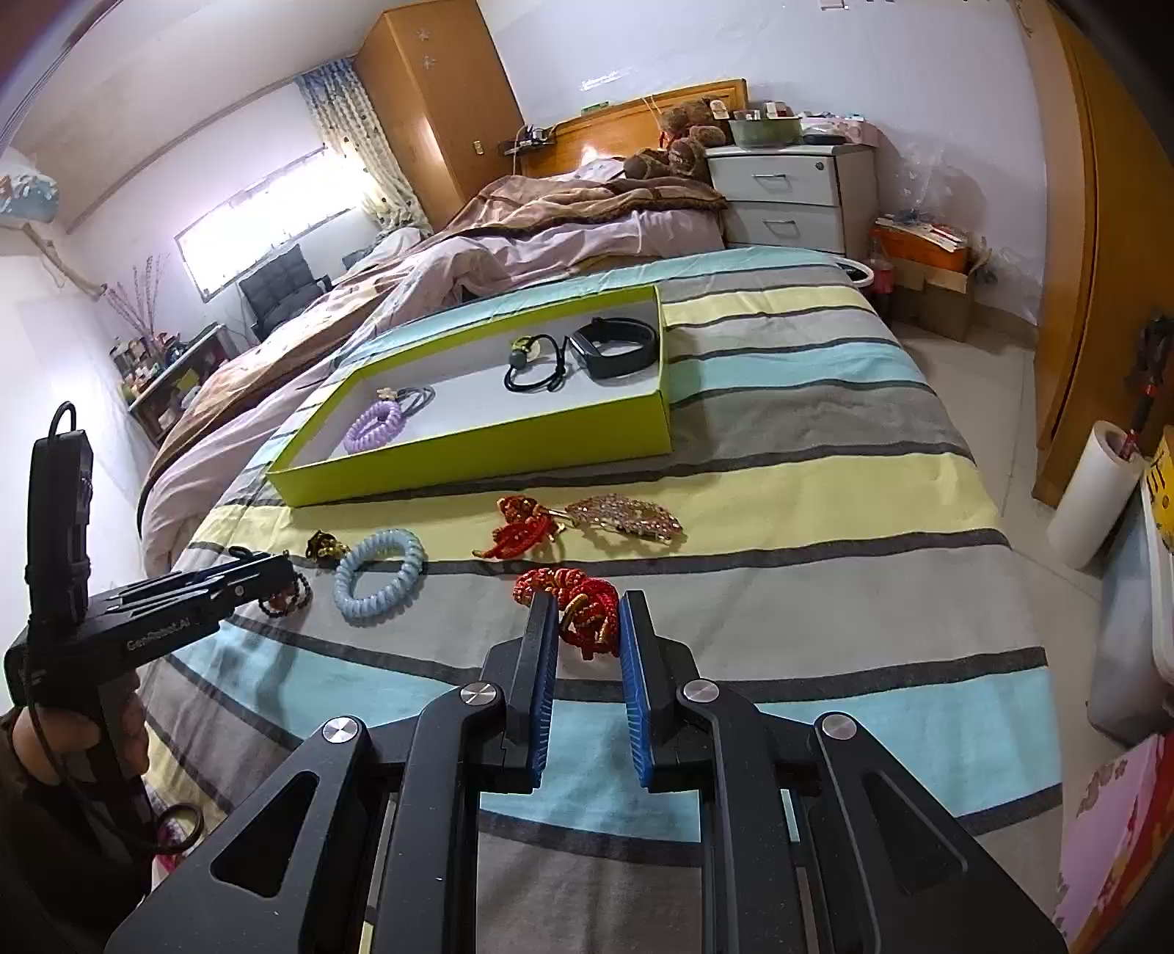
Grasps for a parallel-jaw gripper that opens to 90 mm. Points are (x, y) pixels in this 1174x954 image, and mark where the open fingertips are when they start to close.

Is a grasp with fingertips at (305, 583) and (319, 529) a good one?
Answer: No

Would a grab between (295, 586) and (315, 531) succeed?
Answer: No

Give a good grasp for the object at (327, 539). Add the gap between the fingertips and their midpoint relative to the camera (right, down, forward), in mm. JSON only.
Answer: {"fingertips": [[310, 574], [337, 527]], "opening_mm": 36, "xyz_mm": [-153, 34, 234]}

